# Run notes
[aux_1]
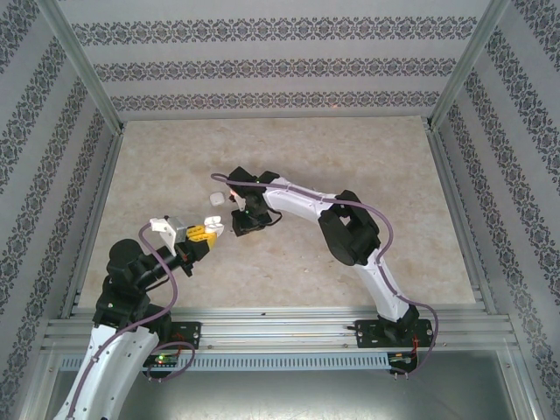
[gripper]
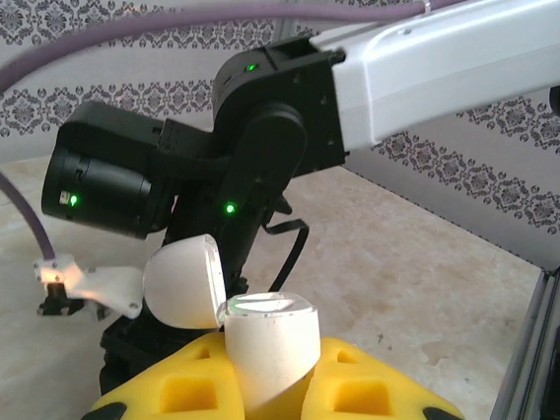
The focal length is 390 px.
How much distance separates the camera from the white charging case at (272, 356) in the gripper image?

7.5 centimetres

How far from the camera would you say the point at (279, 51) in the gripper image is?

21.7 centimetres

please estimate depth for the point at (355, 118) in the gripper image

19.9 centimetres

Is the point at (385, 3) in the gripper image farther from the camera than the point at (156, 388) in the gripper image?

yes

